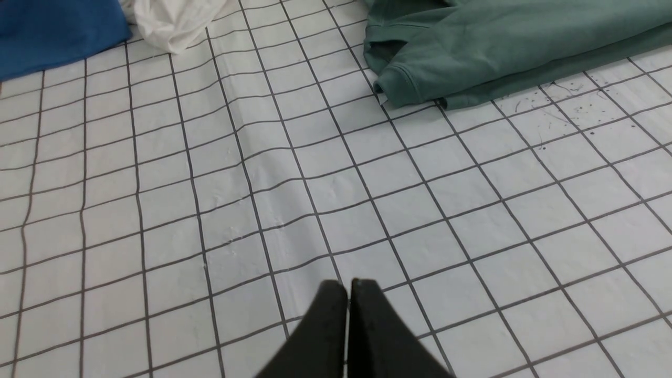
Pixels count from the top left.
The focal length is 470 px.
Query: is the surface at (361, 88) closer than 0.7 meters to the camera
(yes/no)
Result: yes
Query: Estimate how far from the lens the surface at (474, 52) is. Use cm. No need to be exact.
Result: The camera is 43 centimeters from the surface at (474, 52).
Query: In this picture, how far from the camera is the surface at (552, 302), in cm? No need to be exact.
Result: Its depth is about 32 centimeters.
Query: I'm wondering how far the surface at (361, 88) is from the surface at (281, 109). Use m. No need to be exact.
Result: About 0.08 meters apart.
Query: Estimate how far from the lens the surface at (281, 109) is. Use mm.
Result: About 464 millimeters.
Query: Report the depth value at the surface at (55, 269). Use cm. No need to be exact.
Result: It's roughly 38 centimeters from the lens.
